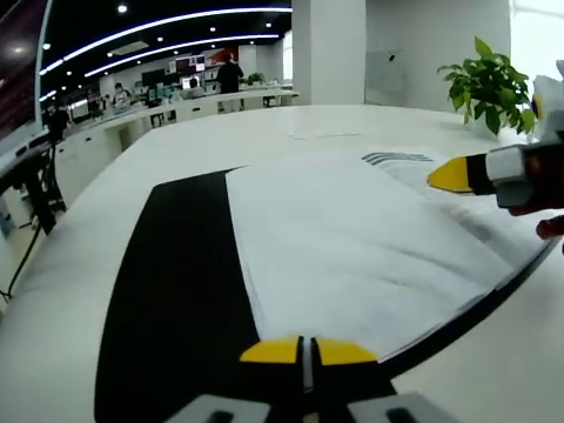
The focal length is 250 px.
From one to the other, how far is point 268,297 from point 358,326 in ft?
0.19

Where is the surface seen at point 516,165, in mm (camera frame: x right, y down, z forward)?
(159, -36, 110)

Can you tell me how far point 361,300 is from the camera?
5.30 inches

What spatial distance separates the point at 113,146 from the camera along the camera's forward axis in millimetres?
2055

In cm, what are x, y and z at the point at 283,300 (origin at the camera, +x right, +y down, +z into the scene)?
(0.0, 5.3, 14.3)

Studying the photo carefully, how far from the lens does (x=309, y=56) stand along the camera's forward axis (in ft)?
7.81

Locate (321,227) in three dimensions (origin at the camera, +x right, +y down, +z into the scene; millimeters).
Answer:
(33, 13, 204)

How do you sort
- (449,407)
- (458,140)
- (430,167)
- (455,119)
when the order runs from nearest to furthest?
(449,407) → (430,167) → (458,140) → (455,119)

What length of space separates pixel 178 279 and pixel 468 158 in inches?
9.59

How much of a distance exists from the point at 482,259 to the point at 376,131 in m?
0.48

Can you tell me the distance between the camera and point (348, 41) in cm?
233.8

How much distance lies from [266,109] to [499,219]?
0.93 metres

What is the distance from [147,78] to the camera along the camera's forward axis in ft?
13.90

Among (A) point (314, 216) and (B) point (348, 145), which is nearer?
(A) point (314, 216)

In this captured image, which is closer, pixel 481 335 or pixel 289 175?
pixel 481 335

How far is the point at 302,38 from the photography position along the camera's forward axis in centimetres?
240.7

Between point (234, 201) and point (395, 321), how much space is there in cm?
19.7

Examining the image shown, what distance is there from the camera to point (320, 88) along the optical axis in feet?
8.40

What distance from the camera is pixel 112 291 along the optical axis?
0.509 feet

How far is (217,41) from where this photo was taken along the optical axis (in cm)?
527.6

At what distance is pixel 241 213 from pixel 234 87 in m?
4.40

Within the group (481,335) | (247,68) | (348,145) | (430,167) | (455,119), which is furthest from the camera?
(247,68)

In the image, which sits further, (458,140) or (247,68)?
(247,68)
